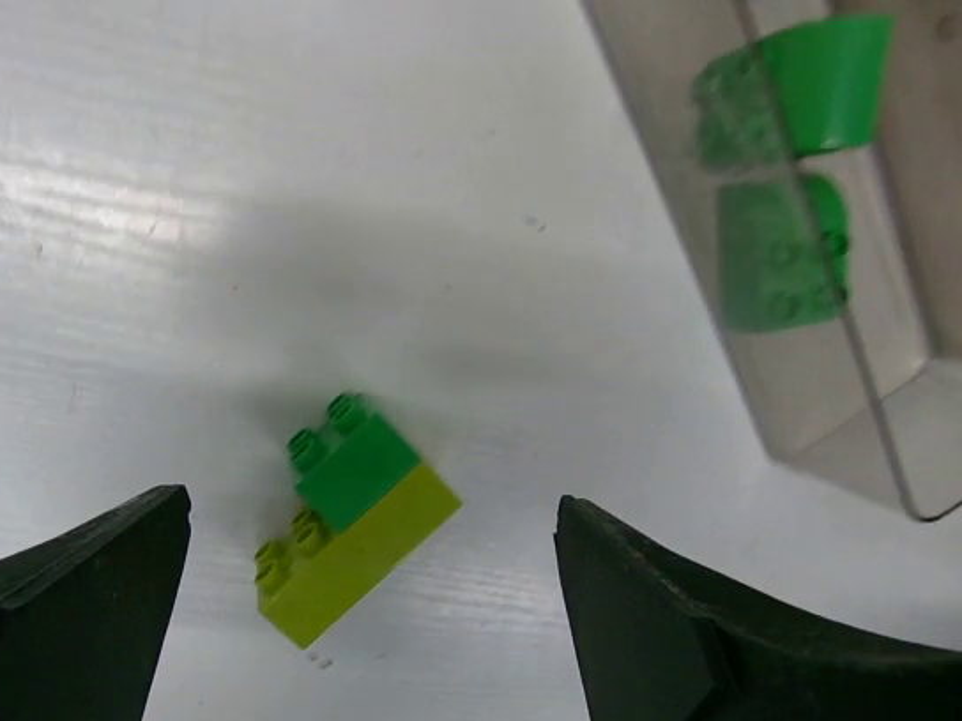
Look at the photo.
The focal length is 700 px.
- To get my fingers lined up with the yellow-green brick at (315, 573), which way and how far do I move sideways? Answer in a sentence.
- The lateral offset of the yellow-green brick at (315, 573) from the gripper fingertips is 1.7 centimeters left.
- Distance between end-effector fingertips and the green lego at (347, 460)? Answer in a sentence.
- The green lego at (347, 460) is located 4.2 centimeters from the end effector's fingertips.
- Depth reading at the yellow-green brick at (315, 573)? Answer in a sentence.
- The distance from the camera to the yellow-green brick at (315, 573) is 19.5 centimeters.
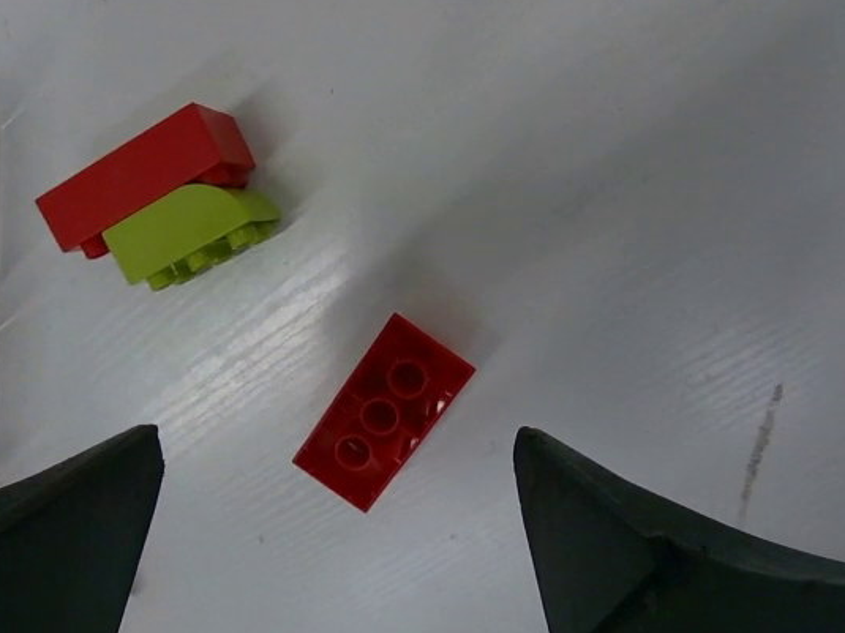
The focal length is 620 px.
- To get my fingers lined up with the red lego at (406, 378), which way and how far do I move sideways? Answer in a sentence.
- The lateral offset of the red lego at (406, 378) from the gripper fingertips is 2.1 centimeters right.
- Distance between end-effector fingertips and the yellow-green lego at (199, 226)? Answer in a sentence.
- The yellow-green lego at (199, 226) is located 8.5 centimeters from the end effector's fingertips.
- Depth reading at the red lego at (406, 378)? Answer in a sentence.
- The distance from the camera to the red lego at (406, 378) is 19.9 centimeters.
